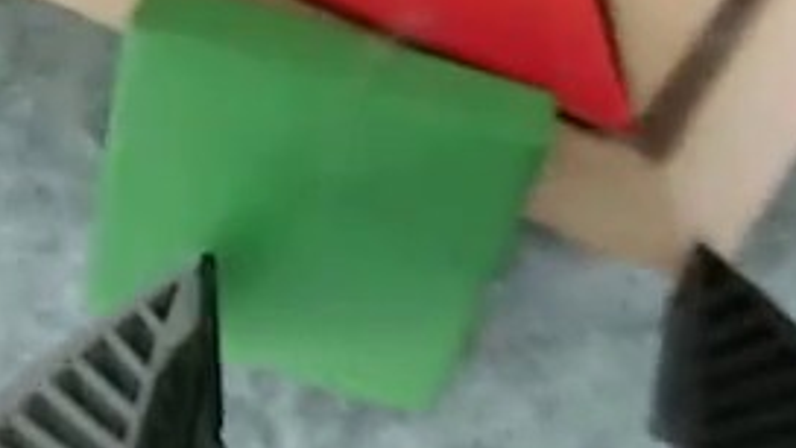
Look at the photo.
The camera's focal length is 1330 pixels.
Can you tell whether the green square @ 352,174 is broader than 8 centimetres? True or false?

False.

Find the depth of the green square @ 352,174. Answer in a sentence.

The green square @ 352,174 appears at a camera distance of 10.9 centimetres.

